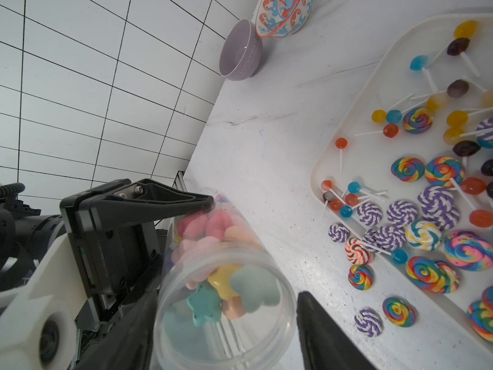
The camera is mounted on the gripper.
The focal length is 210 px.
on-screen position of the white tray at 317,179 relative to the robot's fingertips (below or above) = above
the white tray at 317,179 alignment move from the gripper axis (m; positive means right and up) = (0.132, -0.043)
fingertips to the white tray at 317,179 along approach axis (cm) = 21.7
